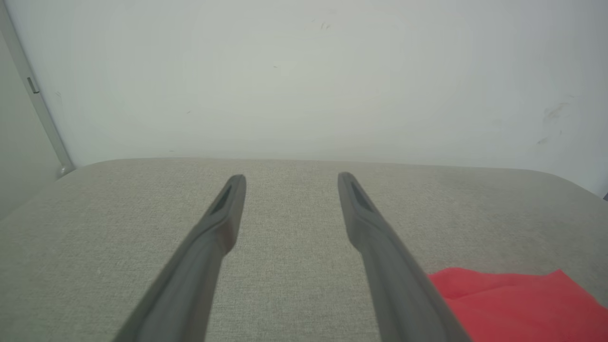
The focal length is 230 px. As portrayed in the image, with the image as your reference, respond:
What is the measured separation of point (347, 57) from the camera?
55.6 centimetres

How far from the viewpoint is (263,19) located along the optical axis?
1.669 feet

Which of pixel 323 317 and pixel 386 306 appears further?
pixel 323 317

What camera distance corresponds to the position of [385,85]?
592 millimetres

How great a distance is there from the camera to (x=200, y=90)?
566mm

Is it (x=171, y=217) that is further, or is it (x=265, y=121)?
(x=265, y=121)

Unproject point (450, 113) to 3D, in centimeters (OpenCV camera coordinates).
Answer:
(40.8, -13.3, 64.2)

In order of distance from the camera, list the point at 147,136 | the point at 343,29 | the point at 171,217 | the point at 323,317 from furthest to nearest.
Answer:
the point at 147,136, the point at 343,29, the point at 171,217, the point at 323,317

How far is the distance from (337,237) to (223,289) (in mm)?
142

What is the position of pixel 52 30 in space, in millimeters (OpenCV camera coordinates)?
(-552, -288, 477)

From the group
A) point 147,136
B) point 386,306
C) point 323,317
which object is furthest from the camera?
point 147,136

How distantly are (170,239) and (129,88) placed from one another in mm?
466

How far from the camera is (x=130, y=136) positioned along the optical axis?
609mm

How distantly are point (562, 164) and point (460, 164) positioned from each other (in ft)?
1.345

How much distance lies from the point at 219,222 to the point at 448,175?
0.511 m

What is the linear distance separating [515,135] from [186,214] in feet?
2.960

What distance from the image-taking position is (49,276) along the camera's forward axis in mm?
221

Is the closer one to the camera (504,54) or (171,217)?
(171,217)

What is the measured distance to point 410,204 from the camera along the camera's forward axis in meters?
0.364

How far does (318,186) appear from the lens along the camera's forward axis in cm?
39.2

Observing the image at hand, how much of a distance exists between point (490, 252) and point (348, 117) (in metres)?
0.426

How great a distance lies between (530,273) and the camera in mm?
262

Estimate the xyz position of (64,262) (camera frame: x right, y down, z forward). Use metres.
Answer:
(-0.256, 0.109, 0.236)
